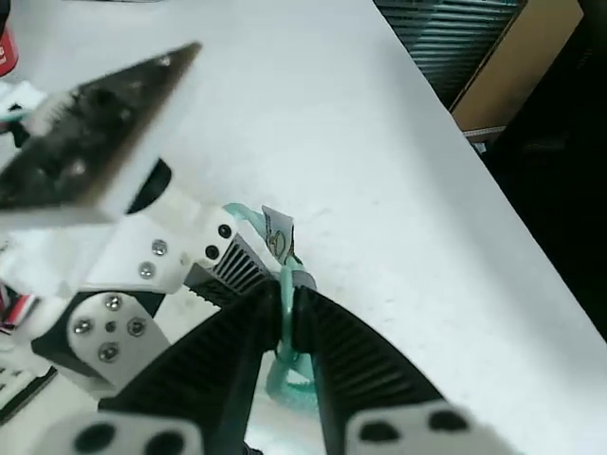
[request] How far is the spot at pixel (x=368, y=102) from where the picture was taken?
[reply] 51 cm
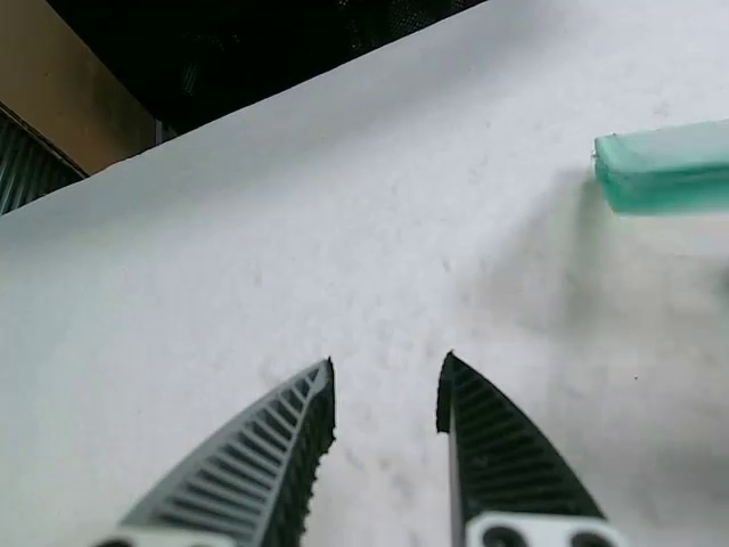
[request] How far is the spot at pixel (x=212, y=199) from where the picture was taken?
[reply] 35 cm
